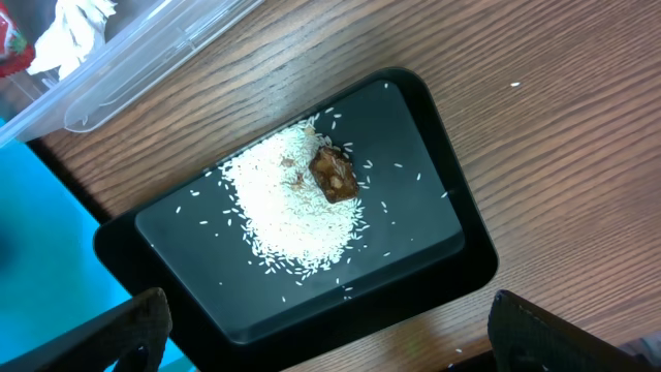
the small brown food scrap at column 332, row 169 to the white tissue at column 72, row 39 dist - 19.1 cm
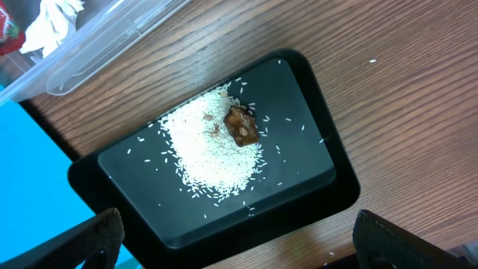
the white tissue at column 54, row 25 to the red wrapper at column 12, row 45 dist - 4.6 cm
